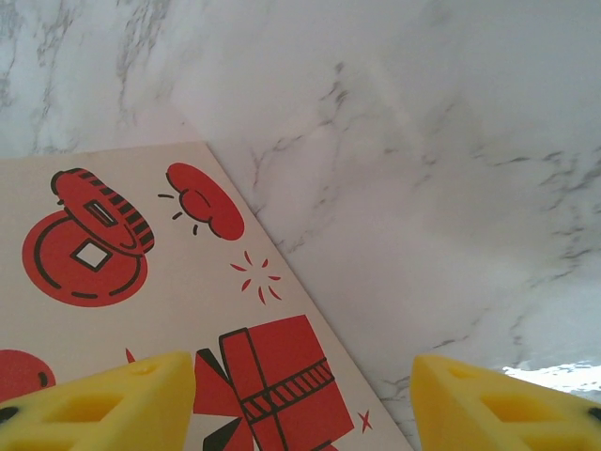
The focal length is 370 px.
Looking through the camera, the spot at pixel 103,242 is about twelve centimetres away.
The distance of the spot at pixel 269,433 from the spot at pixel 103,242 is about eight centimetres.
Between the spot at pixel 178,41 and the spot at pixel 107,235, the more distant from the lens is the spot at pixel 178,41.
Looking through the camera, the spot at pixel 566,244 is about eleven centimetres away.
